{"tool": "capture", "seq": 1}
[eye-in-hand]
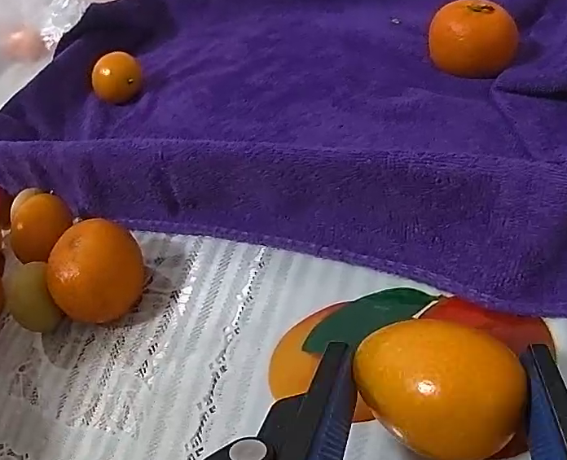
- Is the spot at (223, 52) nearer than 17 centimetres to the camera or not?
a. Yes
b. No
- b. No
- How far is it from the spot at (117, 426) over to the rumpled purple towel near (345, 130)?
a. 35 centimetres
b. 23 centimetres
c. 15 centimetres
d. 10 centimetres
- c. 15 centimetres
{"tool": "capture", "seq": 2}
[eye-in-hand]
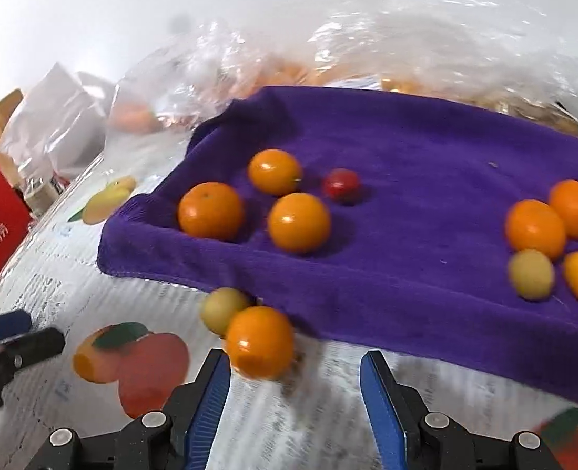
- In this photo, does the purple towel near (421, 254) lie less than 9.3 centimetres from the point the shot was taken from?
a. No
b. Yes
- a. No
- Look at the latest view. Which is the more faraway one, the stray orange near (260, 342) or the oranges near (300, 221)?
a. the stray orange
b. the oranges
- b. the oranges
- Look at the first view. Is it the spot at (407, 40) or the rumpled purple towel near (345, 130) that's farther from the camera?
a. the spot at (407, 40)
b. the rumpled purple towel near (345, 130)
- a. the spot at (407, 40)
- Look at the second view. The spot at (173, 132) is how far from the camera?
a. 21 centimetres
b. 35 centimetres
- b. 35 centimetres
